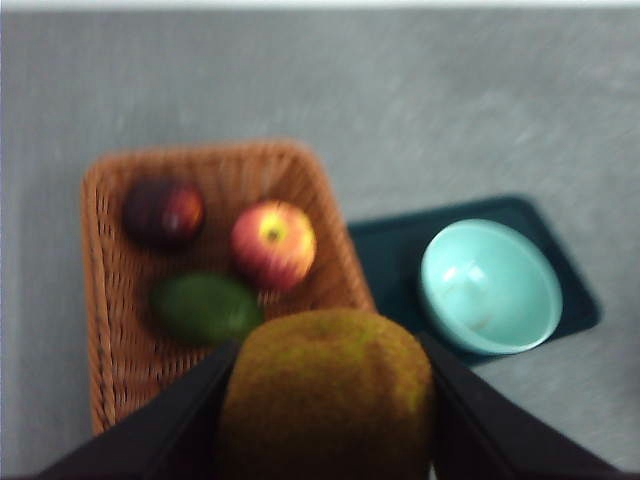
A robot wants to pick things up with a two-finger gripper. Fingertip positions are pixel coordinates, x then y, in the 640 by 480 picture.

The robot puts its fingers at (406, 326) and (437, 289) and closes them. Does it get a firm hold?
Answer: Yes

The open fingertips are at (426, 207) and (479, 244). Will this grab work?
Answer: No

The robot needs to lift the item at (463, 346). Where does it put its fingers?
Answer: [[404, 236], [459, 275]]

